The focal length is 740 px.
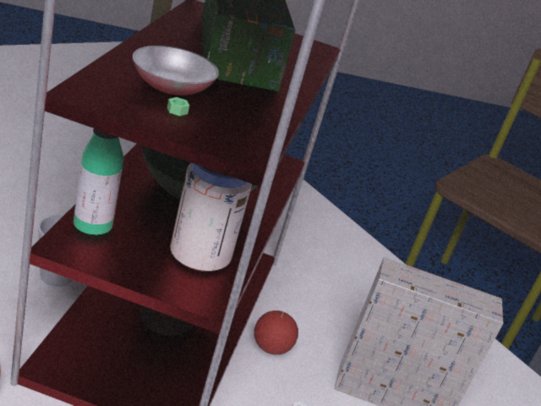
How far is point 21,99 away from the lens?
60.72 inches

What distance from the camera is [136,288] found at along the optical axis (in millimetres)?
815

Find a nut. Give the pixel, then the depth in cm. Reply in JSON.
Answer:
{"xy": [177, 106], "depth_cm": 75.6}

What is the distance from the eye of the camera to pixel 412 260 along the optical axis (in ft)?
7.753

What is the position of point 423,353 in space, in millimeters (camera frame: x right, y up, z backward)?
(206, -203, -988)

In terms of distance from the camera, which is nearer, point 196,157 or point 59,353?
point 196,157

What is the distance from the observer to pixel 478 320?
0.943 meters

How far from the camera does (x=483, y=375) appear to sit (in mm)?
1163

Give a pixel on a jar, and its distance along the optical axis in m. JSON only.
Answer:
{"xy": [209, 218], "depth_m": 0.823}

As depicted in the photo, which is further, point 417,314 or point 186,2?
point 186,2

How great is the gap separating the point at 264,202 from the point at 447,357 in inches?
16.38

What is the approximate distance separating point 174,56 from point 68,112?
0.165 meters

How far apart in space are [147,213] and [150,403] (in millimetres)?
239

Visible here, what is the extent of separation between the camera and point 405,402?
40.72 inches

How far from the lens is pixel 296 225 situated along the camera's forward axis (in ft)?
4.582

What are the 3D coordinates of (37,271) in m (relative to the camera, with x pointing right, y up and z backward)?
(-0.349, -0.102, -1.113)

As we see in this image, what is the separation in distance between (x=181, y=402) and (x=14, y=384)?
0.207 metres

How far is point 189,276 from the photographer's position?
85.6 centimetres

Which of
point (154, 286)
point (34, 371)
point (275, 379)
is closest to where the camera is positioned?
point (154, 286)

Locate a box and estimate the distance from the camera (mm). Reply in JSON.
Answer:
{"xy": [248, 41], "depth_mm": 840}
